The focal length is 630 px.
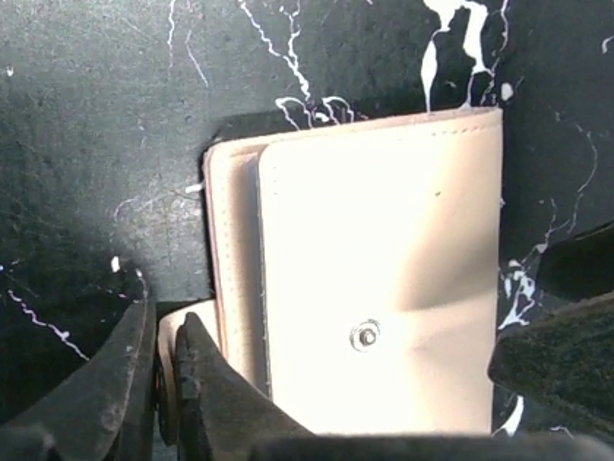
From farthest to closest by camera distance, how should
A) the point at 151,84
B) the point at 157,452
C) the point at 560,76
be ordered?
the point at 560,76 > the point at 157,452 > the point at 151,84

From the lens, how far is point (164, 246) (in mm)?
159

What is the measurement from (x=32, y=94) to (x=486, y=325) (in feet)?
0.437

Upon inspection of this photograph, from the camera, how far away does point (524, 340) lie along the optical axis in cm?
14.3

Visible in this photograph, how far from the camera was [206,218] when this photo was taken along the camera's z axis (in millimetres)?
163

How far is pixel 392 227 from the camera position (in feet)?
0.540

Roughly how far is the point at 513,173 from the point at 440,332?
0.186 feet

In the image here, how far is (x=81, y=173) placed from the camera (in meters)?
0.146

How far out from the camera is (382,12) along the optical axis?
0.172m

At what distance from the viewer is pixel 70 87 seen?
5.52 inches

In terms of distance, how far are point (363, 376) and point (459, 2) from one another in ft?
0.336

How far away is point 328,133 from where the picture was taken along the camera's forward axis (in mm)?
158

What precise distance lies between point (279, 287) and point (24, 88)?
3.01 inches

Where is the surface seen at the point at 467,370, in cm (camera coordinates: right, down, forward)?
(4.3, 3.9, 18.5)

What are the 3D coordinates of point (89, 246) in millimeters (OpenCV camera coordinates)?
(-54, 4, 151)

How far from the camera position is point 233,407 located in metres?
0.087

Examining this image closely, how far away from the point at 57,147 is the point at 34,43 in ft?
0.079

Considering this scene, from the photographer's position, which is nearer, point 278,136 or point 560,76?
point 278,136

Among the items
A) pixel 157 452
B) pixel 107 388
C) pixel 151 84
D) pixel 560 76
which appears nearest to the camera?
pixel 107 388

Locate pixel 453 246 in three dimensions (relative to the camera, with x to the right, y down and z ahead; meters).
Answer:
(0.037, 0.004, 0.175)

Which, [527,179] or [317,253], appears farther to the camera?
[527,179]

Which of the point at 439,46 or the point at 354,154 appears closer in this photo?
the point at 354,154

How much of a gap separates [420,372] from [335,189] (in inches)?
2.24
